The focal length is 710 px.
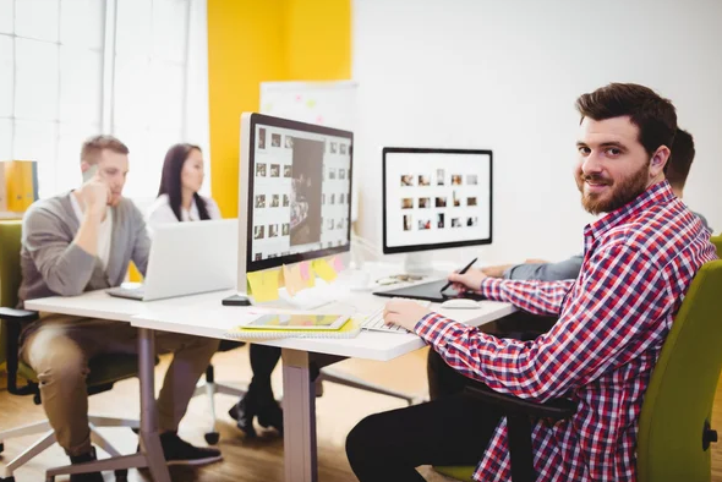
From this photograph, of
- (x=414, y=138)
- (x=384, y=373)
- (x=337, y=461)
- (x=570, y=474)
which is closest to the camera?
(x=570, y=474)

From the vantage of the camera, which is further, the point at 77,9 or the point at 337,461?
the point at 77,9

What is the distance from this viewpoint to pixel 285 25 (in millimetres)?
5456

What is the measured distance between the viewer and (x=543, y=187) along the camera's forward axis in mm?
4451

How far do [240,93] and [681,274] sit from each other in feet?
14.1

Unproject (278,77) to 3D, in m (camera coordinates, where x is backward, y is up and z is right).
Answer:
(-5.46, 1.26, -0.64)

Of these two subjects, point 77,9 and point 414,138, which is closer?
point 77,9

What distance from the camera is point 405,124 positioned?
16.3 ft

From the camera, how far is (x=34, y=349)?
2252 mm

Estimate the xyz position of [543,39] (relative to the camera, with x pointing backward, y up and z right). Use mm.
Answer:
(-4397, 1250, 1136)

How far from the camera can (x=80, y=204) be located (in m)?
2.54

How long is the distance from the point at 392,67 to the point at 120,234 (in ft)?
9.24

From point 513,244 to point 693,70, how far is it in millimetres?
1453

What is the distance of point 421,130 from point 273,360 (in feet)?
8.03

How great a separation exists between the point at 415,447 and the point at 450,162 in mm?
1560

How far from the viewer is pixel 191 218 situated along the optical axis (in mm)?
3569

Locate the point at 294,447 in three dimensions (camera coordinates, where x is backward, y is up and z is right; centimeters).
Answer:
(-161, -47, -15)

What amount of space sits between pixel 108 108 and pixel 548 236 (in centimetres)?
283

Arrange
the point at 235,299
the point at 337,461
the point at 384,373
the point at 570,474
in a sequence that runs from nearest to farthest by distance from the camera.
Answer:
the point at 570,474, the point at 235,299, the point at 337,461, the point at 384,373

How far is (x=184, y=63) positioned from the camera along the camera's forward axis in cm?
485

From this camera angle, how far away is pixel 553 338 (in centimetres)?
129

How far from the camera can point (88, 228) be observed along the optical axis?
2368 millimetres

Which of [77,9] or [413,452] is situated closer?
[413,452]
